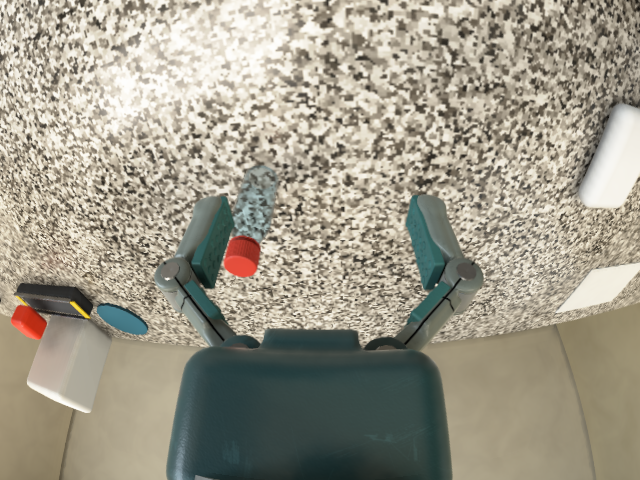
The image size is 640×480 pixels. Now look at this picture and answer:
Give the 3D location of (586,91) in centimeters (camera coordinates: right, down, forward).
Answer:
(22.7, -12.7, 17.0)

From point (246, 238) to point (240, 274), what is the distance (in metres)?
0.024

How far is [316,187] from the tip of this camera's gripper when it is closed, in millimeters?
145

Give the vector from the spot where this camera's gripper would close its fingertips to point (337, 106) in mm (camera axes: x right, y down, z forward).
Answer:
(13, -83, 87)

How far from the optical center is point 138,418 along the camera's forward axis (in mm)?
2142

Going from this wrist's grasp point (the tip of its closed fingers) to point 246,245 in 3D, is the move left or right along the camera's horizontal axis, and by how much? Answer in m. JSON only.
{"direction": "left", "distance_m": 0.045}

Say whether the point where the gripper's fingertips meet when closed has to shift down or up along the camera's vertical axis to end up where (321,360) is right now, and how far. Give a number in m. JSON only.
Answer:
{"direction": "down", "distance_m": 0.037}

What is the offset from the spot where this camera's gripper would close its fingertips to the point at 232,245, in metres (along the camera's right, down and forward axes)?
(-0.055, 0.016, 0.068)

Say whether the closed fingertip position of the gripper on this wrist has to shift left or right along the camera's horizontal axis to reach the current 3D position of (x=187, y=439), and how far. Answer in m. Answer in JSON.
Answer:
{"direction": "left", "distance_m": 0.025}

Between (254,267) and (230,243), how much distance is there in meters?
0.023

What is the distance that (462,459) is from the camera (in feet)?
5.904

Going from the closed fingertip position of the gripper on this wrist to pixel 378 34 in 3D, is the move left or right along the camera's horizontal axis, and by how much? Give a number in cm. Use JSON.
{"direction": "right", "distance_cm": 3.8}

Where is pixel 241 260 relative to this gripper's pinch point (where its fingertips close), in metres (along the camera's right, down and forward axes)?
(-0.048, 0.025, 0.064)

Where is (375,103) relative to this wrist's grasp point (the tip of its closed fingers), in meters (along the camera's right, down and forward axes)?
(0.040, -0.085, 0.084)

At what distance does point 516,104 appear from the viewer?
0.192 meters

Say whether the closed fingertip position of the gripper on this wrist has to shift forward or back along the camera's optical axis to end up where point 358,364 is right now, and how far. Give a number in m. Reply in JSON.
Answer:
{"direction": "back", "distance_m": 0.062}

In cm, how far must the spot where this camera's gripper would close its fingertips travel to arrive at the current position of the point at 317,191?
14.7

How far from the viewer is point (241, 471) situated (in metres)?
0.042

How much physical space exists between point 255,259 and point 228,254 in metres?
0.017

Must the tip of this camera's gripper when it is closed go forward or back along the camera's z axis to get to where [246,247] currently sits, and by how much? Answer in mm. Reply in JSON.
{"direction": "forward", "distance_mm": 67}
